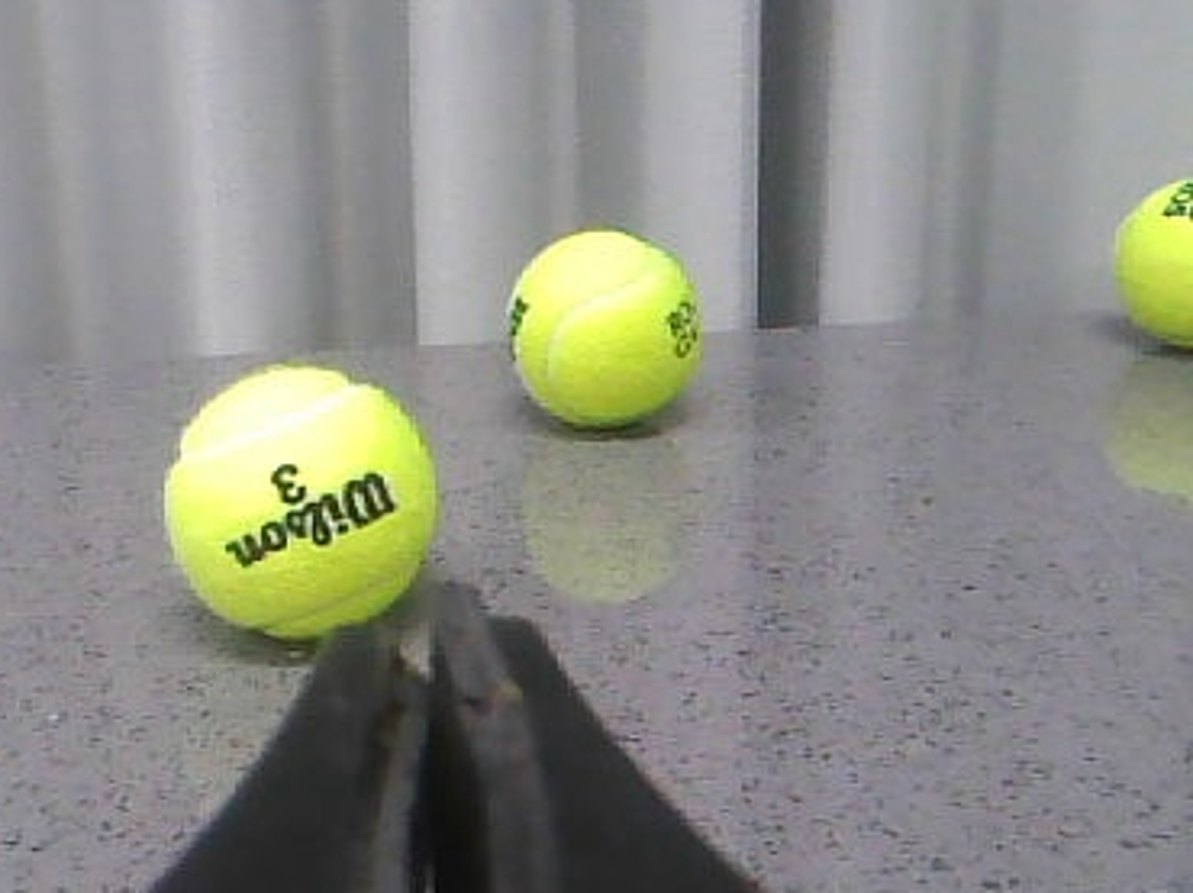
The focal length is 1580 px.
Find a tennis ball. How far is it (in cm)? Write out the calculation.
Pixel: (301, 504)
Edges: (255, 630), (348, 375)
Apparent size = √((348 − 255)² + (630 − 375)²) = 271 px
True size ≈ 6.7 cm
Depth = focal length × true size / apparent size = 1580 × 6.7 / 271 = 39.1 cm
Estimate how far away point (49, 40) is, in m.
0.67
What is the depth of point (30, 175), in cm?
68.1
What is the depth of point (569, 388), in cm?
54.0
